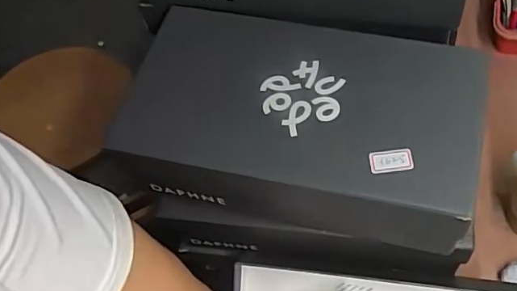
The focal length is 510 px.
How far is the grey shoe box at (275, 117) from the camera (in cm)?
45.1
